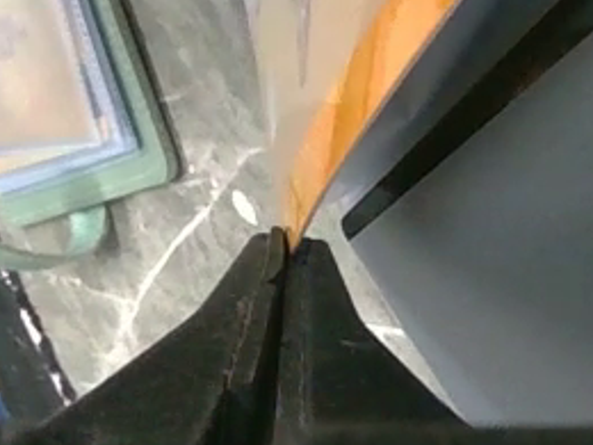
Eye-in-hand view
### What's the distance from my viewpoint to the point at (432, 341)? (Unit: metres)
0.147 meters

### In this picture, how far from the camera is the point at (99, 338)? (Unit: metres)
0.291 meters

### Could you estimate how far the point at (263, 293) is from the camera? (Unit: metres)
0.116 meters

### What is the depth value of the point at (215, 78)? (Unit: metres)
0.204 meters

